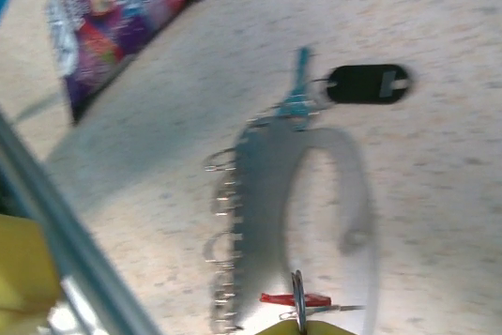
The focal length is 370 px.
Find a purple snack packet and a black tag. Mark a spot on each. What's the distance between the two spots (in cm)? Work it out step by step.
Purple snack packet: at (104, 18), depth ~ 28.7 cm
Black tag: at (354, 83), depth ~ 20.1 cm
Gap across the image ~ 20.1 cm
Depth gap = 28.7 - 20.1 = 8.6 cm
Total distance = sqrt(gap across the image**2 + depth gap**2) = sqrt(20.1**2 + 8.6**2) = 21.9 cm
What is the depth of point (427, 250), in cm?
17.0
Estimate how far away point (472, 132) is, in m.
0.169
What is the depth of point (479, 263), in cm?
15.9
